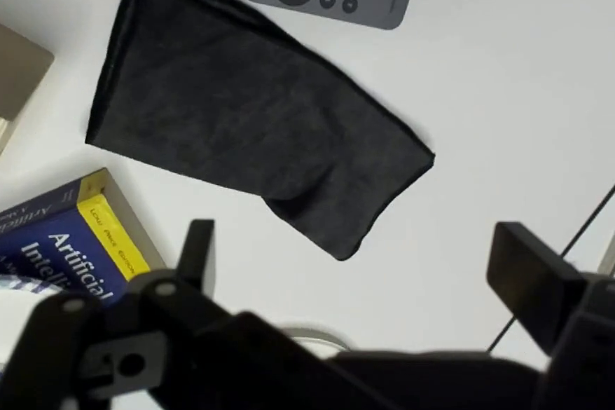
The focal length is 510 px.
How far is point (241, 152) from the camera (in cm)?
45.2
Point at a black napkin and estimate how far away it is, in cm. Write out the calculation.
Location: (225, 106)
Opposite edges: (109, 46), (409, 186)
Size in pixels = √((409 - 109)² + (186 - 46)²) = 331 px
True size ≈ 30.7 cm
Depth = focal length × true size / size in pixels = 510 × 30.7 / 331 = 47.3 cm
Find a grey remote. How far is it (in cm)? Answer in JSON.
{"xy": [365, 0], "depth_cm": 41.8}
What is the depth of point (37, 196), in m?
0.458
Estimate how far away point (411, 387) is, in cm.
8.8
